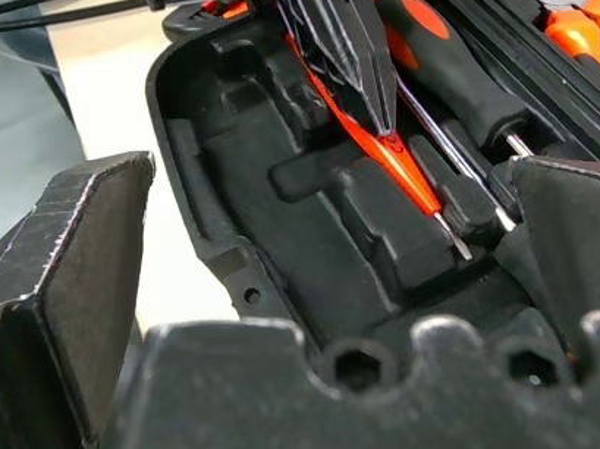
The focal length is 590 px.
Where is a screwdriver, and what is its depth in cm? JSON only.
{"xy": [426, 46], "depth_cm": 23.6}
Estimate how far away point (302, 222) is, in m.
0.22
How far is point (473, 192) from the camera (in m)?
0.20
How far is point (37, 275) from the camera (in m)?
0.06
